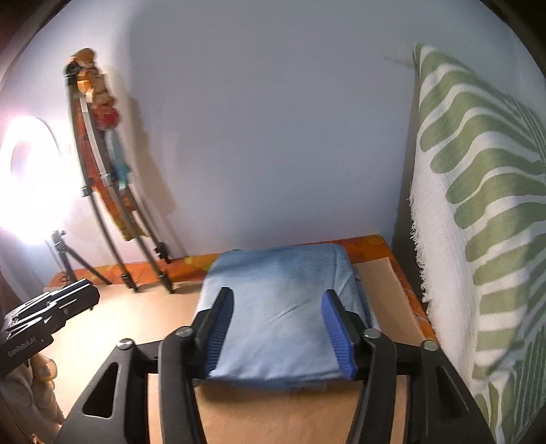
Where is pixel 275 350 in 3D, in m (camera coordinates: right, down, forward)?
(0.002, 0.146, 0.231)

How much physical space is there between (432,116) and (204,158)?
0.387m

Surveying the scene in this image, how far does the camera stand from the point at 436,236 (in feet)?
0.815

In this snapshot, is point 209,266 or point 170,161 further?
point 209,266

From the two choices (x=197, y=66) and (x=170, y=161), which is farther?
(x=170, y=161)

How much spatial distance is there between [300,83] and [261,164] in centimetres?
15.6

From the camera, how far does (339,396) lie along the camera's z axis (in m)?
0.188

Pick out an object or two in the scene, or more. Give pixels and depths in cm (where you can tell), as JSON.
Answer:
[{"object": "tan table", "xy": [300, 417]}, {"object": "green-and-white striped pillow", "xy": [478, 222]}, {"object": "pants", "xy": [280, 307], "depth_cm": 28.2}]

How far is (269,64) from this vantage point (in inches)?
9.88

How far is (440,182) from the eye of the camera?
0.227 metres

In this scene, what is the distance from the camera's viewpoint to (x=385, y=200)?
39.0 centimetres

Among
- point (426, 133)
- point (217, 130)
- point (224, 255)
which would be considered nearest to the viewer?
point (426, 133)

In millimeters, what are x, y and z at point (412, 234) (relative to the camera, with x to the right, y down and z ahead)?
(252, 3, 326)

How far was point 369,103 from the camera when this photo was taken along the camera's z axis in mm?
281

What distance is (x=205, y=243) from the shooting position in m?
0.441

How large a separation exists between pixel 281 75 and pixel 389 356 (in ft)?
1.169

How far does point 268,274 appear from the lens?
338 mm

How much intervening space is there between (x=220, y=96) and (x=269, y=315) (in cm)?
34.2
